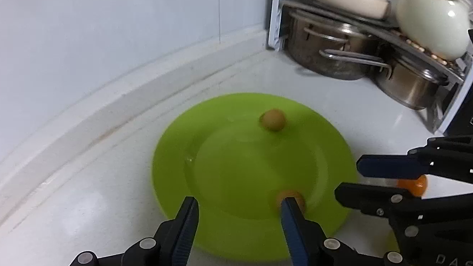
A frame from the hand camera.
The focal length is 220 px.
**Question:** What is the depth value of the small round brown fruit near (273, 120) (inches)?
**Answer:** Approximately 10.6 inches

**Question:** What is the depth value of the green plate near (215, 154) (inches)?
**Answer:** Approximately 9.8 inches

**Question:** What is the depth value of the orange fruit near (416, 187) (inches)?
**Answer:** Approximately 7.5 inches

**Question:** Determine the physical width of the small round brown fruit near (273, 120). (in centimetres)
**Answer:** Approximately 3.1 centimetres

